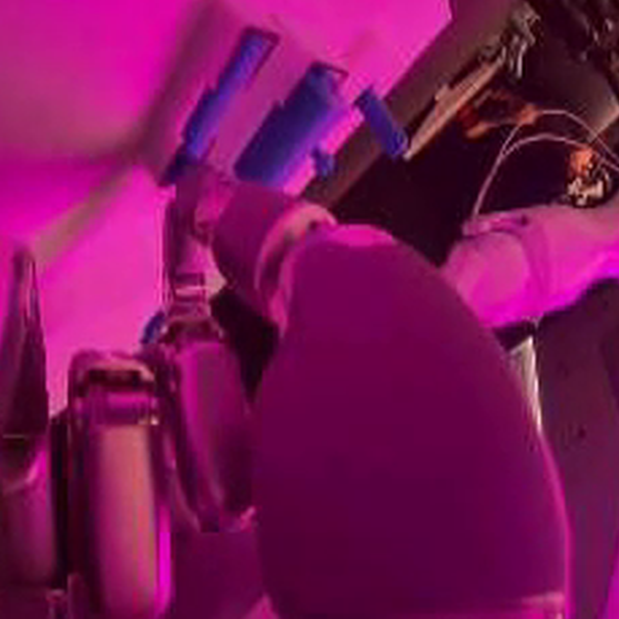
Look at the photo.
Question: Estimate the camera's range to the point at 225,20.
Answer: about 8.7 cm

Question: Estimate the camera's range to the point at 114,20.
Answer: about 6.6 cm

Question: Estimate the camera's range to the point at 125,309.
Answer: about 23.1 cm

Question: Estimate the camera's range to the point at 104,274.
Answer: about 16.3 cm

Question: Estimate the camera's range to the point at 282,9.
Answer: about 11.2 cm

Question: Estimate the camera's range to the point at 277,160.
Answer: about 14.0 cm

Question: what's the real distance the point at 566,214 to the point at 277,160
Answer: about 48.1 cm

